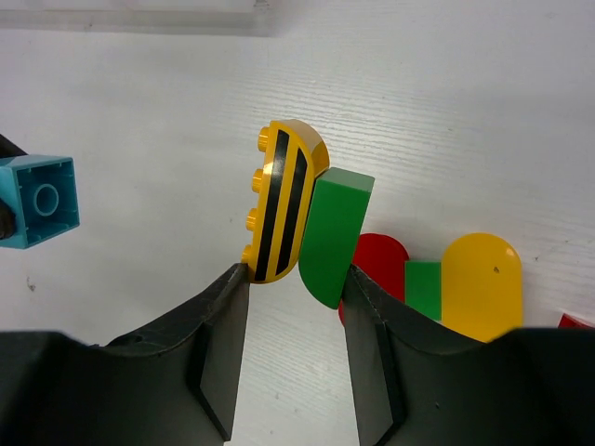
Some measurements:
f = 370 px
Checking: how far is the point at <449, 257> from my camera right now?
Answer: 19.4cm
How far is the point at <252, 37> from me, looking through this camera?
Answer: 28.7cm
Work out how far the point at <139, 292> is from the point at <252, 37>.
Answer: 23.2cm
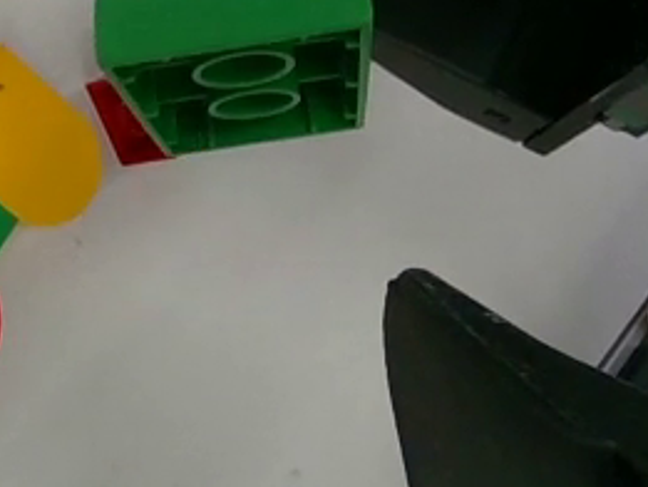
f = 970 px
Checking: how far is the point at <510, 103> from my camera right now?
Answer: 17.9cm
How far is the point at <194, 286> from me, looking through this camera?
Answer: 34.9cm
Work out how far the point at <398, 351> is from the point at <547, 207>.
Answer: 36.9cm
